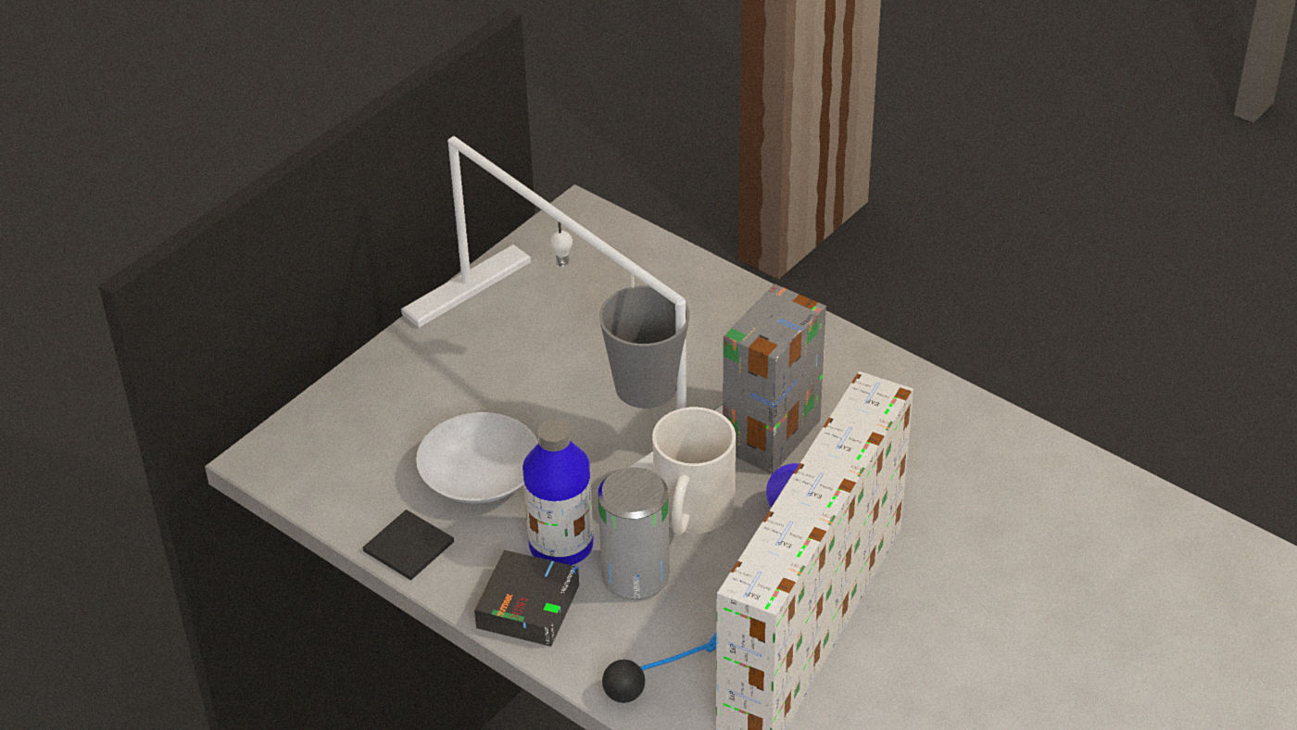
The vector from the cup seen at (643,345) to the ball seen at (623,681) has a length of 0.33 meters.
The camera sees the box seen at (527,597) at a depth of 2.09 meters.
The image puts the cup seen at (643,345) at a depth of 2.11 meters.
